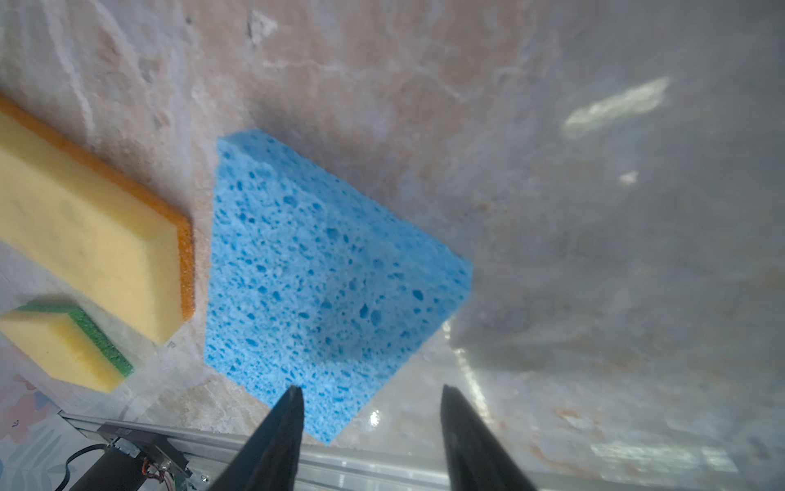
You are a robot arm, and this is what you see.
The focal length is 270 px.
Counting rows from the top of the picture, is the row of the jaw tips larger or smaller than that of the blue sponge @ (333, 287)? Larger
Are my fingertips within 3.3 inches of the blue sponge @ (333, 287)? Yes
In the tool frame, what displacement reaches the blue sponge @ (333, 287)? Left by 0.4 inches / up by 1.6 inches / forward by 0.3 inches
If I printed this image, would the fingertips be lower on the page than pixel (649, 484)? No
